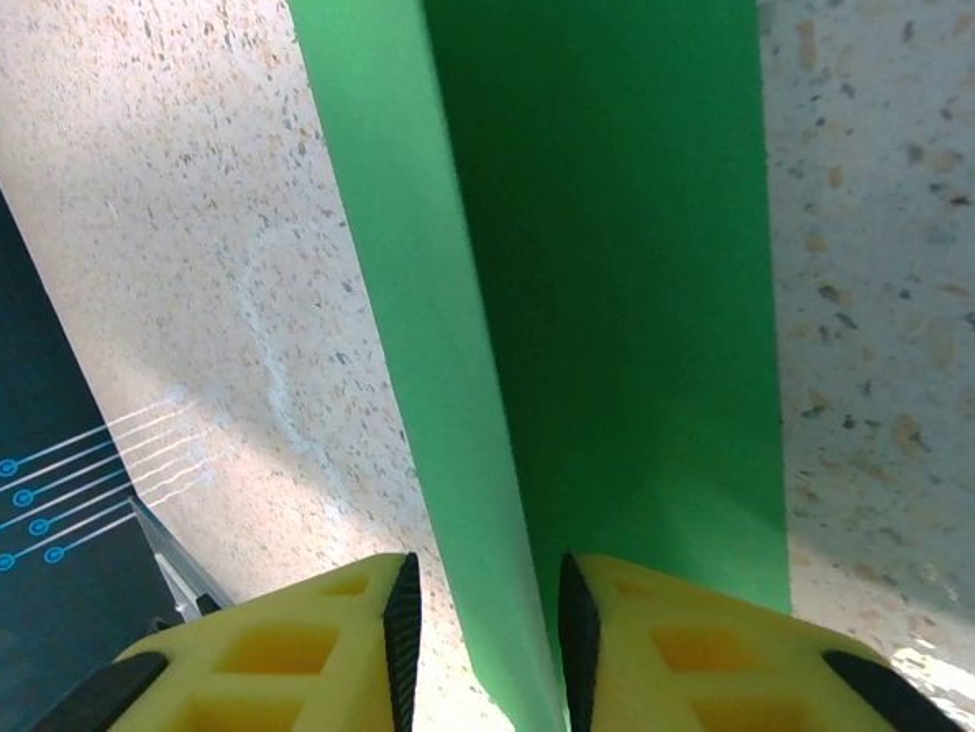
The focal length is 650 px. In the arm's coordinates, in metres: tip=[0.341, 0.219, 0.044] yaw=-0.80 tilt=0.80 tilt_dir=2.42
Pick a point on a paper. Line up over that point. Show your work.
Paper: pixel (609, 273)
Spot straight below the gripper: (631, 467)
Error right in the picture ≈ 0.003 m
Error up in the picture ≈ 0.045 m
Picture right, in the arm's axes = (cos(yaw), sin(yaw)) = (cos(-0.80), sin(-0.80)) = (0.697, -0.717)
Picture up, in the arm's axes = (-sin(yaw), cos(yaw)) = (0.717, 0.697)
Move = error right · picture right + error up · picture up = 0.003 · (0.697, -0.717) + 0.045 · (0.717, 0.697) = (0.034, 0.029) m
Goal = tip + move = (0.341, 0.219) + (0.034, 0.029) = (0.375, 0.248) m
Length of the move = √(0.034² + 0.029²) = 0.045 m
Lined up already (within 0.02 m)? 0.045 ≥ 0.02, so no
